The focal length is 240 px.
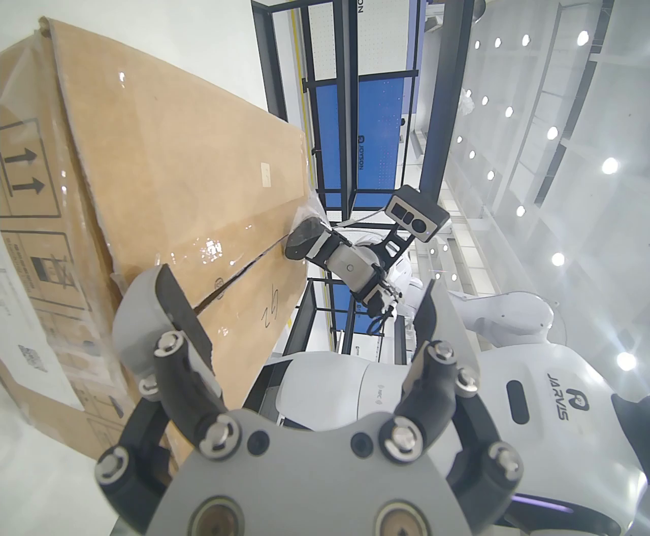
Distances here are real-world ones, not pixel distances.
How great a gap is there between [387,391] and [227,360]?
0.414 m

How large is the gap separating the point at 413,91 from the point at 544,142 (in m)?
3.264

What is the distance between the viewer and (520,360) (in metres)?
0.398

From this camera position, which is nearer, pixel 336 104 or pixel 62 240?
pixel 62 240

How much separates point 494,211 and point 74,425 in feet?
21.704

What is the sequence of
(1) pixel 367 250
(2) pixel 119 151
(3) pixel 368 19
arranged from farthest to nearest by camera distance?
(3) pixel 368 19
(1) pixel 367 250
(2) pixel 119 151

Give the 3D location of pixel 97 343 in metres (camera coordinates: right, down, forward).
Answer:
(-0.089, 0.030, 0.097)

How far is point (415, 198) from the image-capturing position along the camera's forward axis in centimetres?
27.6

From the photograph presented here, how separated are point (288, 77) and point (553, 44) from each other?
4.422m

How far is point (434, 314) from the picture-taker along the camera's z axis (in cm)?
9.7

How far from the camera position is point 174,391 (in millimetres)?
68

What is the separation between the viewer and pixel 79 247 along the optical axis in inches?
3.22

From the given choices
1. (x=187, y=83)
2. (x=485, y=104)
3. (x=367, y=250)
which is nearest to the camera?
(x=187, y=83)

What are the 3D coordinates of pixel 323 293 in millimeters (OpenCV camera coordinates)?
(213, 331, 3915)

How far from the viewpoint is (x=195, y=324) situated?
92 millimetres

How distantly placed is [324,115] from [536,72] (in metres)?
4.075

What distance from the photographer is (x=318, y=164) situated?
2915mm

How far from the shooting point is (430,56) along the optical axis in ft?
8.461

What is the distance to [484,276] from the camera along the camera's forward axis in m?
4.587

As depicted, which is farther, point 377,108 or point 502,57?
point 502,57

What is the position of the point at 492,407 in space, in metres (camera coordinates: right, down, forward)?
(0.296, 0.218, 0.375)

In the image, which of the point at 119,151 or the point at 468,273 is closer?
the point at 119,151

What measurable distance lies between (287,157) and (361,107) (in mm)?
2832
